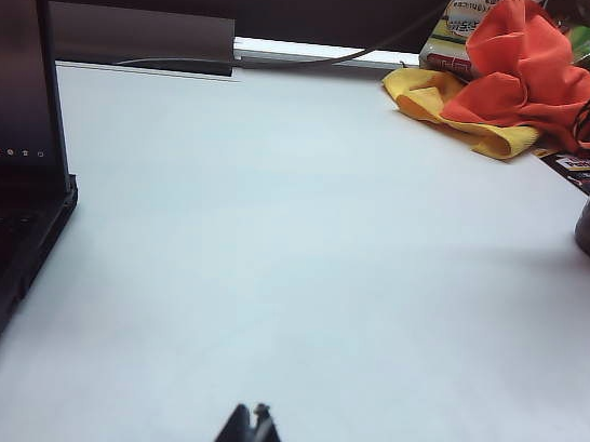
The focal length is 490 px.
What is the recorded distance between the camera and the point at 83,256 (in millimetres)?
328

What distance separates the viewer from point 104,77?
62.2cm

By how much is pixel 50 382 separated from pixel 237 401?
9.3 centimetres

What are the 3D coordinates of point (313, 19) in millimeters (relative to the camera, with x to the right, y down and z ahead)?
(28, -300, 731)

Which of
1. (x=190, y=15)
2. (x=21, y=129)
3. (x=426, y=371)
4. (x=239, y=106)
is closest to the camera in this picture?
(x=426, y=371)

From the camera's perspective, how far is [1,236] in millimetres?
311

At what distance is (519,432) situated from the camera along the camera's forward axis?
9.80 inches

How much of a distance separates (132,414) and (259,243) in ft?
0.505

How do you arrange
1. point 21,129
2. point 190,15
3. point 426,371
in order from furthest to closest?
point 190,15
point 21,129
point 426,371

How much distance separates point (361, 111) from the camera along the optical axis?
61.1cm

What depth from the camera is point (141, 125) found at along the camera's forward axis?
20.11 inches

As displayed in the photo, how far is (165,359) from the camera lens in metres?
0.265

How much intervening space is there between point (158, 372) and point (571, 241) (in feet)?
1.110

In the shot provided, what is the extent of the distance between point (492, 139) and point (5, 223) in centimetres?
47.5

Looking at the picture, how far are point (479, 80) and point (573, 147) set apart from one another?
132mm

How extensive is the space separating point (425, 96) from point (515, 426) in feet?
1.509

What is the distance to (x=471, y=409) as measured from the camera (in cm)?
25.8

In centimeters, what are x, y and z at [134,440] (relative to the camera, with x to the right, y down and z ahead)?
(-7.3, 9.9, 22.5)

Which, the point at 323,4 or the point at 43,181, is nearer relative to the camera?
the point at 43,181

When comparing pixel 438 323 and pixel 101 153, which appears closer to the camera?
pixel 438 323

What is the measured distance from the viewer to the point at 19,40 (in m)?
0.303

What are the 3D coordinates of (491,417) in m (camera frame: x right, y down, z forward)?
(0.101, 0.101, 0.255)
